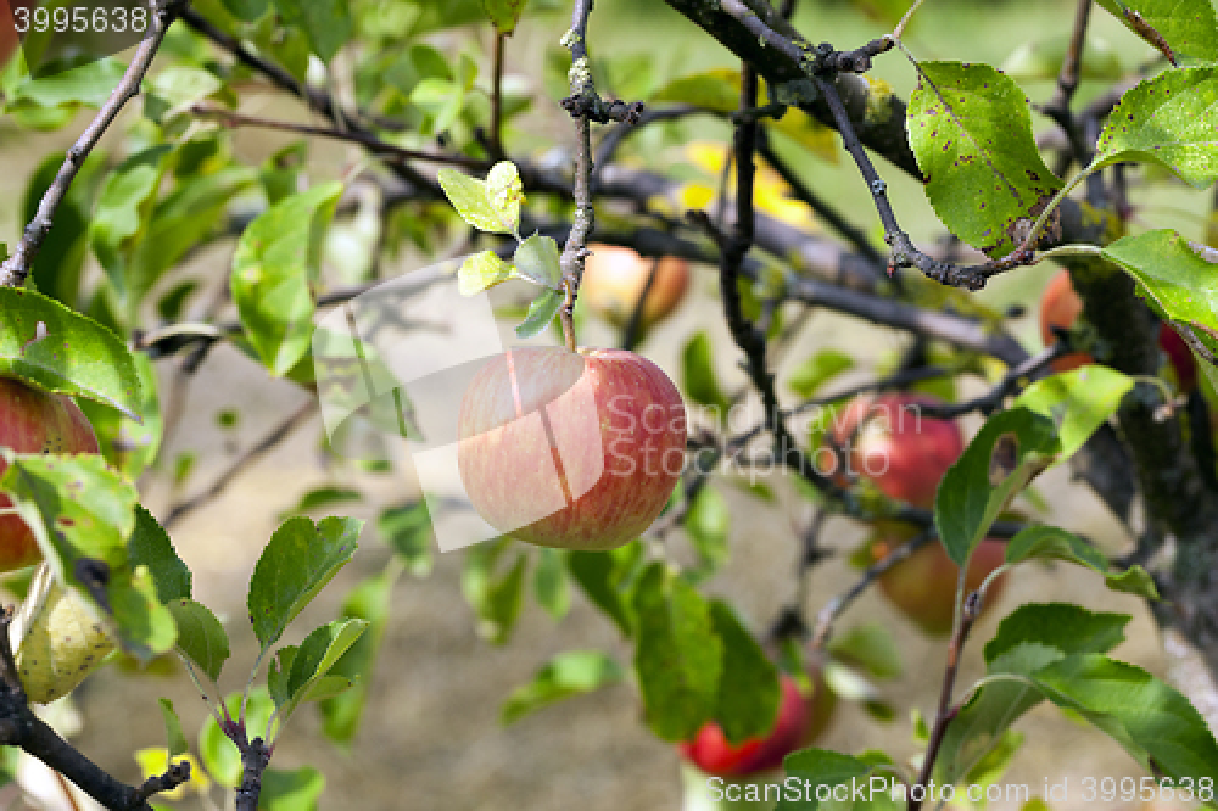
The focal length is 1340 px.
### I need to know: is the green leaf at <281, 273> nearer the camera than the red apple at <571, 444> is?
Nope.

### I need to know: is the point at <1014, 215> nearer the camera than the point at <71, 227> is?
Yep.

### I need to know: is the point at <1216, 670> nearer the camera than the point at <1114, 688> is?
Nope.

### Judging from the image, how far is the red apple at <571, 444> from the green leaf at <281, 273>?
7.3 inches.

